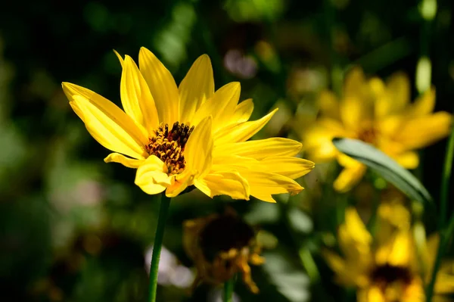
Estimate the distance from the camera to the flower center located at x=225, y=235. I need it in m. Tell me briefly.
0.268 m.
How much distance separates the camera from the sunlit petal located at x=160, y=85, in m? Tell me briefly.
0.252 m.
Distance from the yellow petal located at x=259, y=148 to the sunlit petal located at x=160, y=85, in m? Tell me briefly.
Looks like 0.034 m.
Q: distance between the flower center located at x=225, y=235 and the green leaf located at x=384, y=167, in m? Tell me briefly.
Just about 0.052 m.
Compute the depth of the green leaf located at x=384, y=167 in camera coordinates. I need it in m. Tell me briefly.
I'd estimate 0.271 m.
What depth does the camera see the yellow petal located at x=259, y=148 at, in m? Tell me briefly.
Looks like 0.242 m.
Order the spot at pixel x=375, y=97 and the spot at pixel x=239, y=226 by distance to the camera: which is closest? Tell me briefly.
Looks like the spot at pixel x=239, y=226.
